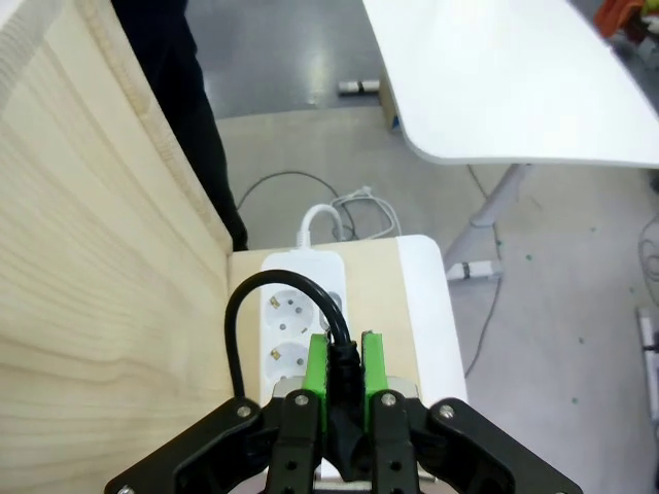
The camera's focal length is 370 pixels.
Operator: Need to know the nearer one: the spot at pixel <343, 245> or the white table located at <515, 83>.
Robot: the spot at pixel <343, 245>
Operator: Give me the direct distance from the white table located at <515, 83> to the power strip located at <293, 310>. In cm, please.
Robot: about 52.5 cm
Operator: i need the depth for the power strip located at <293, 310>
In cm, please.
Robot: about 28.2 cm
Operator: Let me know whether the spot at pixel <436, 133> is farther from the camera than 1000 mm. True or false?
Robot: false
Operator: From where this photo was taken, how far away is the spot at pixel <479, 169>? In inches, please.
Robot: about 58.4 in
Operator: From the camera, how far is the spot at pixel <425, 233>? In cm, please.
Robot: about 136.2 cm
